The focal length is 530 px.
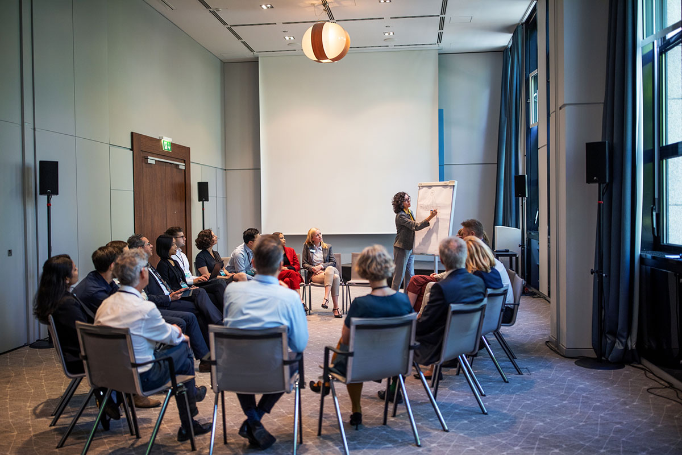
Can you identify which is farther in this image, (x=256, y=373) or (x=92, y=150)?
(x=92, y=150)

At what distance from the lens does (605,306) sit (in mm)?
4625

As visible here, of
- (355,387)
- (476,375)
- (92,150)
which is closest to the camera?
(355,387)

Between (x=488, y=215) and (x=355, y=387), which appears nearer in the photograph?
(x=355, y=387)

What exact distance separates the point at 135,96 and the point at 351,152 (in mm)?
4277

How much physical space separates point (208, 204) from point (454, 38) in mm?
5595

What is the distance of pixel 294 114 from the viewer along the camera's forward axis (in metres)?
10.5

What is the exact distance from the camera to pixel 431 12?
27.6ft

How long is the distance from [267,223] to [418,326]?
24.3 ft

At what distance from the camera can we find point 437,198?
7844 millimetres

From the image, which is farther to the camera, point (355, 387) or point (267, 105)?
point (267, 105)

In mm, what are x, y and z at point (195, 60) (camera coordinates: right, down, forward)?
(-2670, -3055, 9672)

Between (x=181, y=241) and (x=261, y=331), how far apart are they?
10.3 feet

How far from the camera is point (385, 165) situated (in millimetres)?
10367

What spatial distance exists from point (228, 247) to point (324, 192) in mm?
2448

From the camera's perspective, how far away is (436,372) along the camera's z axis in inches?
147

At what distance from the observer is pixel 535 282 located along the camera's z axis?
28.8 ft

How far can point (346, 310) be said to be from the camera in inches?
288

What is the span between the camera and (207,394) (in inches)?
162

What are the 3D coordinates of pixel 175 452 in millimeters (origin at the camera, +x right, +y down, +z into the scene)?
(-954, 1298, 3051)

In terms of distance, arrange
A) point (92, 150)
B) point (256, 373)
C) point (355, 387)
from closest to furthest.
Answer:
point (256, 373), point (355, 387), point (92, 150)

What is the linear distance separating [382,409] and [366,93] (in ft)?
25.4

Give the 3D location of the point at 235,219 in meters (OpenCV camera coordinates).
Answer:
(-2.25, -0.16, 11.26)
